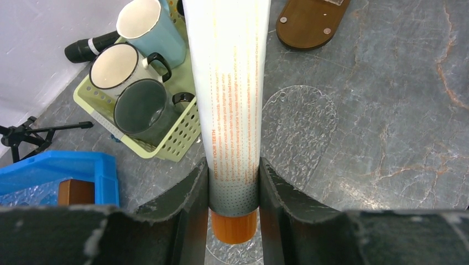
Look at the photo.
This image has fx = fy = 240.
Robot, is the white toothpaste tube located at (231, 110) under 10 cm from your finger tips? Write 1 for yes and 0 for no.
1
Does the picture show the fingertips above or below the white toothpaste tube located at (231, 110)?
below
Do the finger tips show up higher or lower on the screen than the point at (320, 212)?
higher
